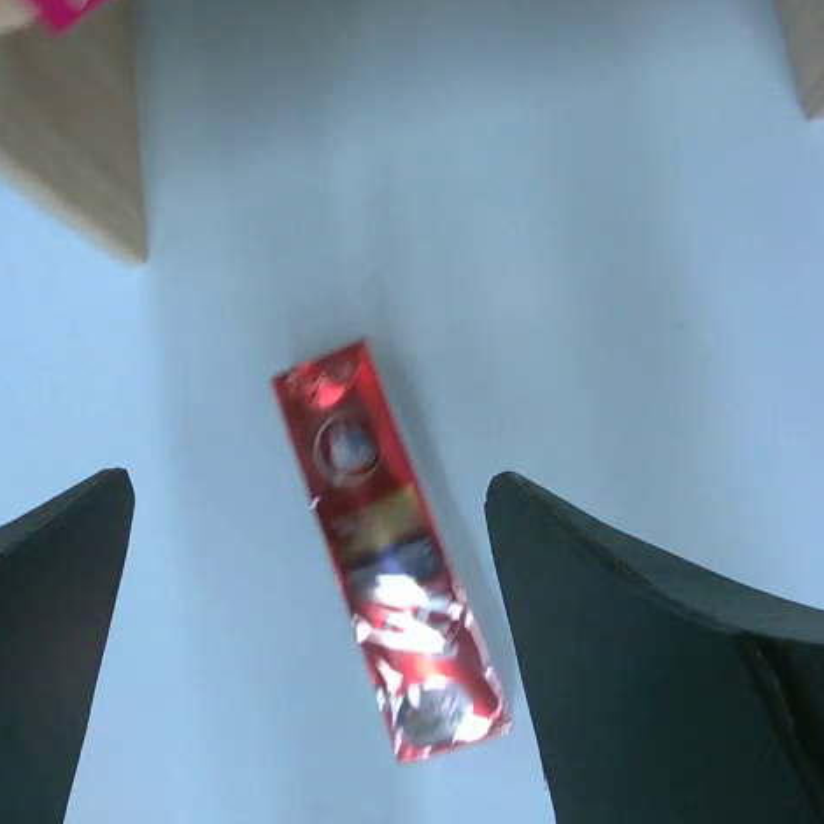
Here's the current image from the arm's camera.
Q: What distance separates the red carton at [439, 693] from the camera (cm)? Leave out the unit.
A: 31.5
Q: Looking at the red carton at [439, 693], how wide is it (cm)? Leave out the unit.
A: 5.2
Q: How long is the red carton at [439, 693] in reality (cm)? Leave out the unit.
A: 19.5
